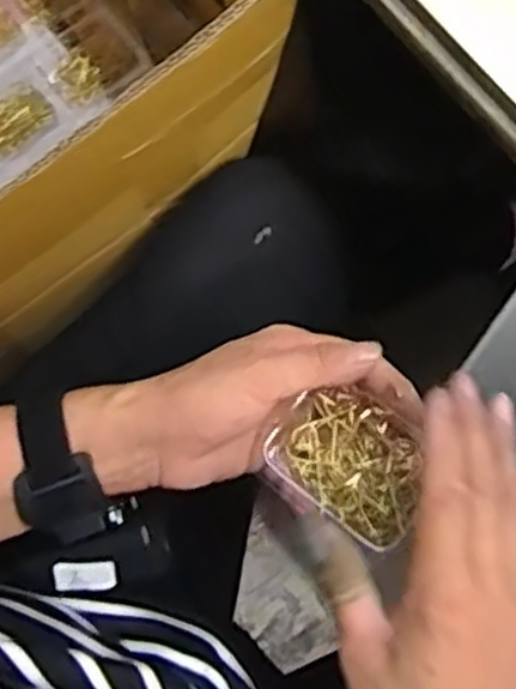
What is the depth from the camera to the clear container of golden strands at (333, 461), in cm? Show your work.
Edge pixels: (360, 389), (361, 547)
Actual size across the view ≈ 7.9 cm
Size in the image = √((361 - 360)² + (547 - 389)²) = 158 px
Focal length ≈ 840 px
Depth = focal length × actual size / size in the image = 840 × 7.9 / 158 = 42.0 cm
